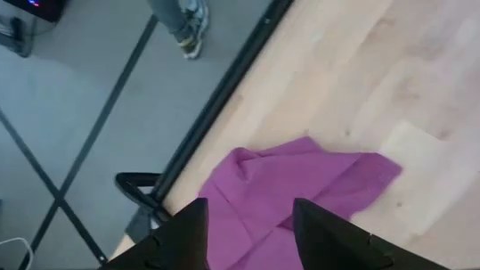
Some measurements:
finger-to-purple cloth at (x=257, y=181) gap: 10 inches
